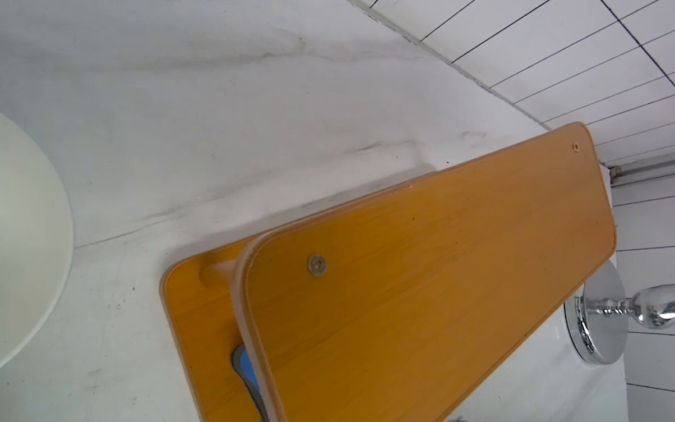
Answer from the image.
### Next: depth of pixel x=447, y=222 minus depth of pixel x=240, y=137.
-9.7cm

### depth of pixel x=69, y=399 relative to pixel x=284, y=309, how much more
6.9cm

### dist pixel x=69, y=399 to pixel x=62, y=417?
0.9cm

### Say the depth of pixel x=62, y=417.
19.1cm

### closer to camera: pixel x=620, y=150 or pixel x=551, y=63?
pixel x=551, y=63

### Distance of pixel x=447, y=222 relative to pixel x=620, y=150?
64.8cm

